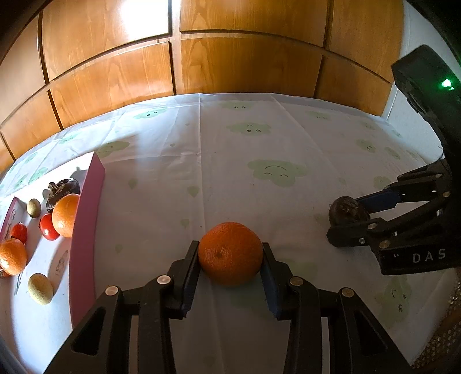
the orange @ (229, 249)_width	4 cm
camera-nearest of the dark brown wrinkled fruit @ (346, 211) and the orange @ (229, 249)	the orange
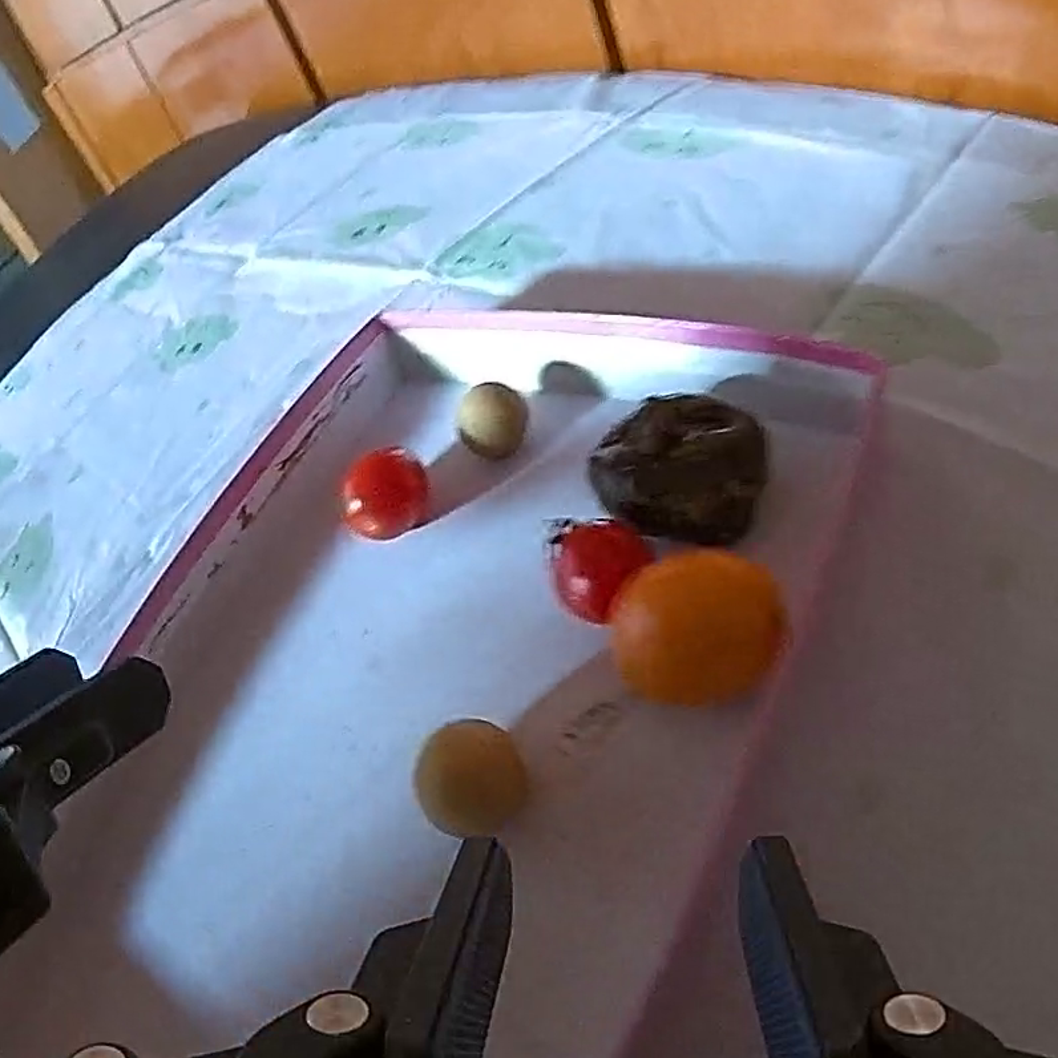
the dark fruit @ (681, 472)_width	5 cm
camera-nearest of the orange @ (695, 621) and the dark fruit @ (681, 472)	the orange
